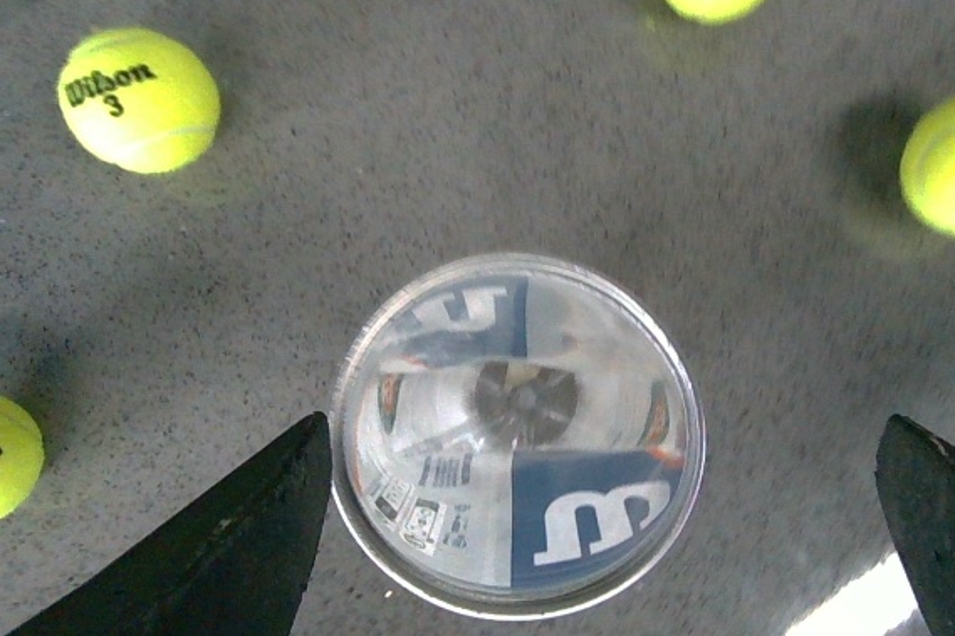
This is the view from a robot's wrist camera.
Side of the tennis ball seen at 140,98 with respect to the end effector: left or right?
left
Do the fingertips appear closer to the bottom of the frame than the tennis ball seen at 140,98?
yes
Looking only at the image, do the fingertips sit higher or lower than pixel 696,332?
lower
